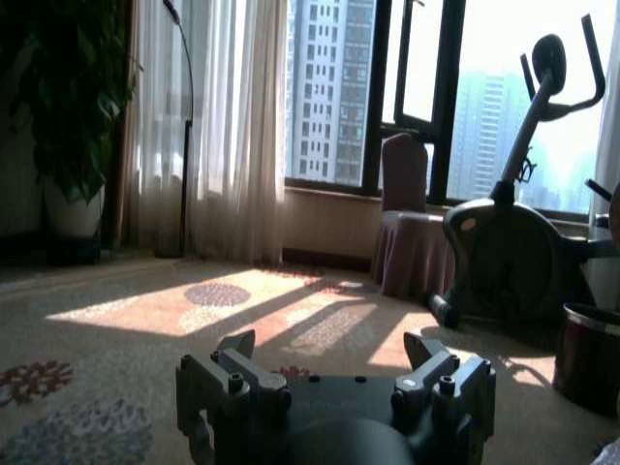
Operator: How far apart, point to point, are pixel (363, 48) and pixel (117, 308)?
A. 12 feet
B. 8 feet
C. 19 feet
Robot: B. 8 feet
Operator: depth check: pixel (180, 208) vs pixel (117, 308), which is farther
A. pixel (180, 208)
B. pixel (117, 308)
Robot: A. pixel (180, 208)
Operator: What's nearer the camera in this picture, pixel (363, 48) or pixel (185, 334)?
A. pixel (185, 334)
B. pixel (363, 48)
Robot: A. pixel (185, 334)
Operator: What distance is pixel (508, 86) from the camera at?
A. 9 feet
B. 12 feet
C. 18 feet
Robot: A. 9 feet
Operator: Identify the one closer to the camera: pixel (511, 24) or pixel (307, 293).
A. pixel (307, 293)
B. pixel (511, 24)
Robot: A. pixel (307, 293)
